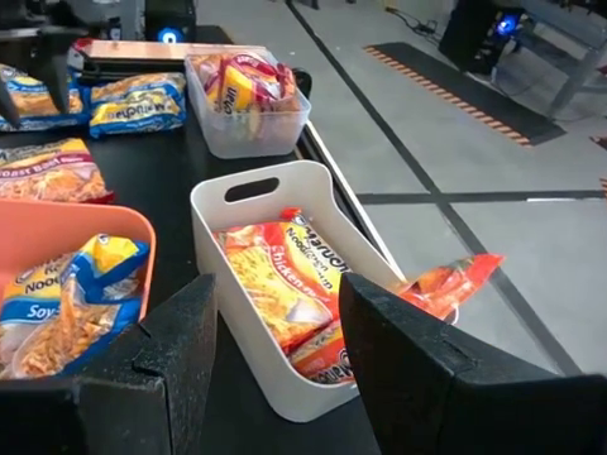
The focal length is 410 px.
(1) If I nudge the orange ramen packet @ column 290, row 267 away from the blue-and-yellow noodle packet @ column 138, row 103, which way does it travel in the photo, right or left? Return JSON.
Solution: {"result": "right"}
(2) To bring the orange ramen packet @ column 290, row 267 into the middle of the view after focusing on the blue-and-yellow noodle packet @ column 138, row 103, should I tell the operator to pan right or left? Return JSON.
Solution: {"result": "right"}
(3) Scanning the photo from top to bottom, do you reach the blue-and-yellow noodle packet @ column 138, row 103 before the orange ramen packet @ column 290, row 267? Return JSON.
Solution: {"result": "yes"}
